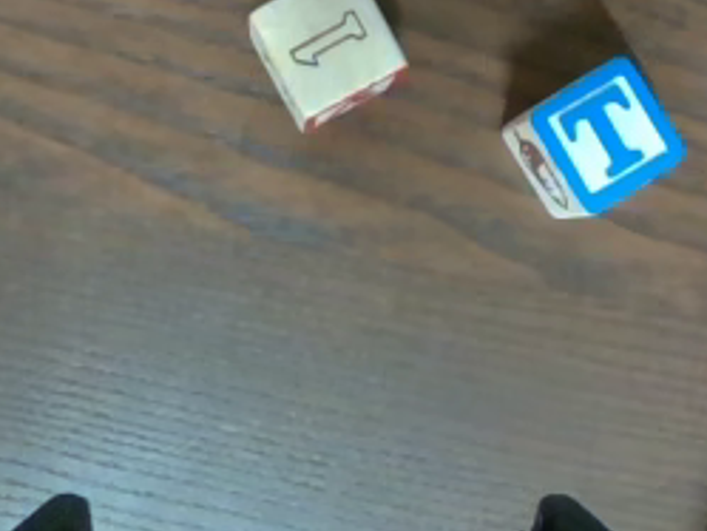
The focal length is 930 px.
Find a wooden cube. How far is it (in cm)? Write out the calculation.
Position in the image: (325, 38)
Endpoints: (270, 76), (381, 18)
Size in the image = √((381 − 270)² + (76 − 18)²) = 125 px
Actual size ≈ 3.1 cm
Depth = focal length × actual size ÷ size in the image = 930 × 3.1 ÷ 125 = 23.1 cm
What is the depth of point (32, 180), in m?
0.255
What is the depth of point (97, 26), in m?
0.256
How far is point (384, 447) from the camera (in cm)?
25.6
